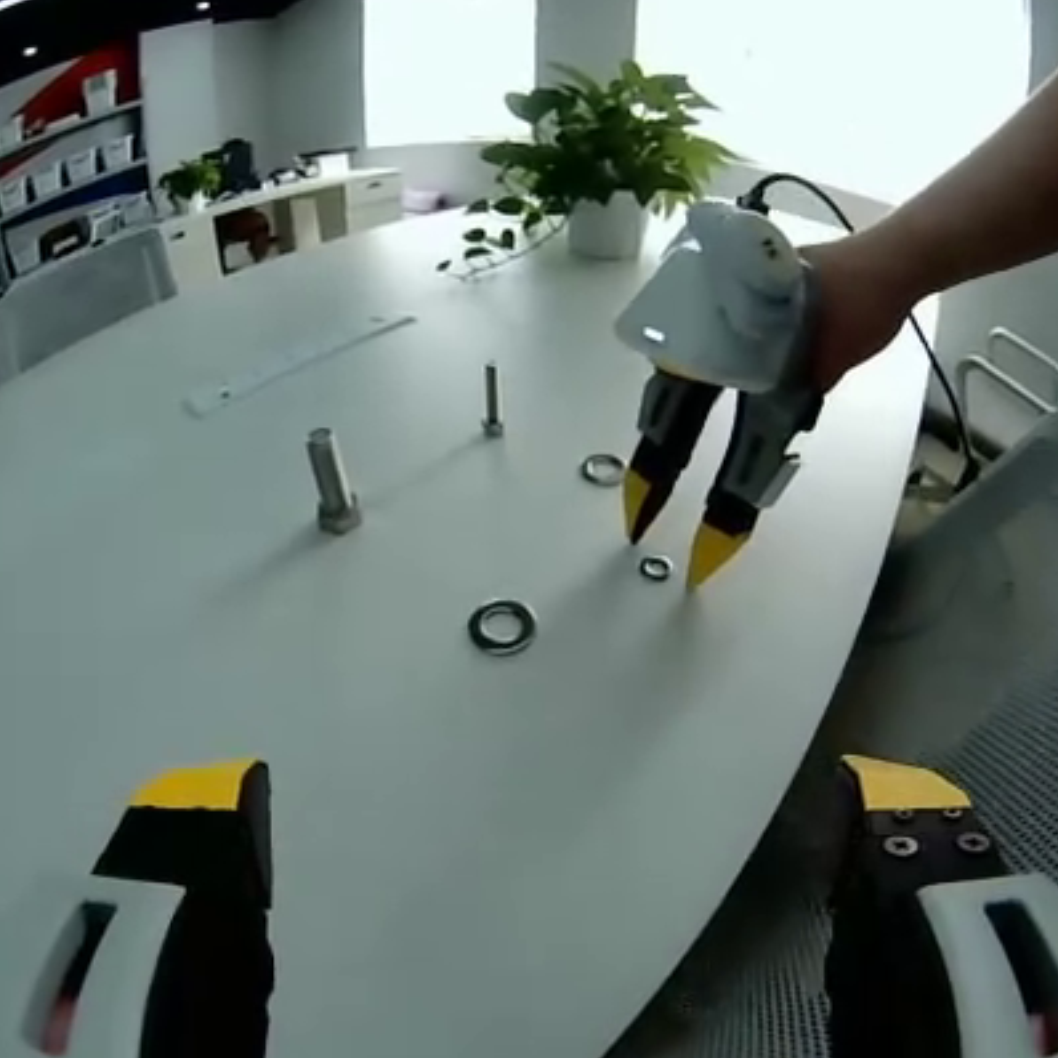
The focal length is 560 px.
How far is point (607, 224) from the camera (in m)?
0.833
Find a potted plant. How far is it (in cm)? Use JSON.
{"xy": [612, 155], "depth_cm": 73.7}
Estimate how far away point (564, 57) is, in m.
2.310
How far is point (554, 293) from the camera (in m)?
0.730
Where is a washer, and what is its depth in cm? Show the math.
Position in the image: (511, 607)
Edges: (469, 627), (535, 627)
Size in the image = 535 - 469 = 66 px
Physical size ≈ 3.5 cm
Depth = focal length * physical size / size in the image = 560 * 3.5 / 66 = 29.7 cm
